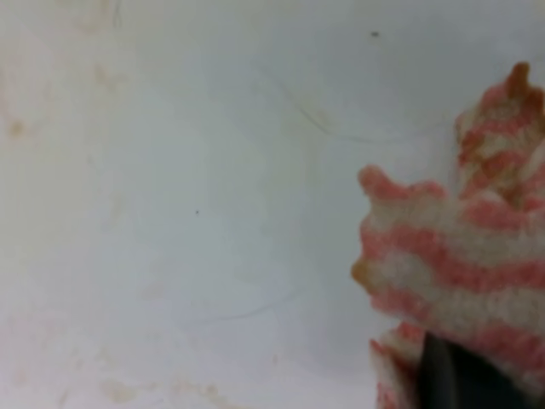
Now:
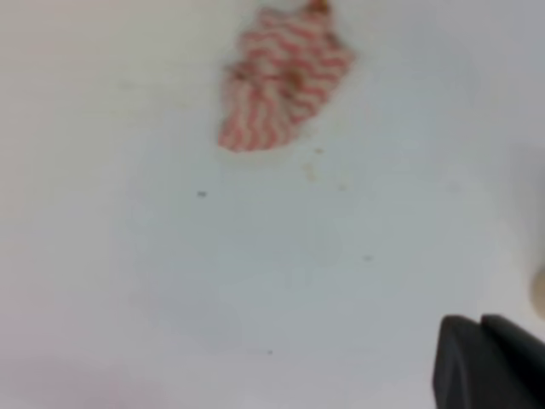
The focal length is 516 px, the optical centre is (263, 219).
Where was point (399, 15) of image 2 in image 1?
out of view
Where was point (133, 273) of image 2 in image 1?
out of view
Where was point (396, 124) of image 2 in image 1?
out of view
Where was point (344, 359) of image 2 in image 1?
out of view
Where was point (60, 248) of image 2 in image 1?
out of view
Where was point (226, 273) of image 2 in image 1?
out of view
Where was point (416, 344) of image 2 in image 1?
out of view
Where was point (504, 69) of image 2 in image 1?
out of view
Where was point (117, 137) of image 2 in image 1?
out of view
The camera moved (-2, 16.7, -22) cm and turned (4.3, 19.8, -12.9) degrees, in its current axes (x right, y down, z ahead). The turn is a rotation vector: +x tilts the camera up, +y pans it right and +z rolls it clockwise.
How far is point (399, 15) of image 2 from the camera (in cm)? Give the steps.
In image 1: out of view, so can't triangulate
Depth ~ 44.1 cm
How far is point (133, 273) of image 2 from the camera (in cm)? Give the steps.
In image 1: out of view, so can't triangulate
Depth ~ 37.5 cm
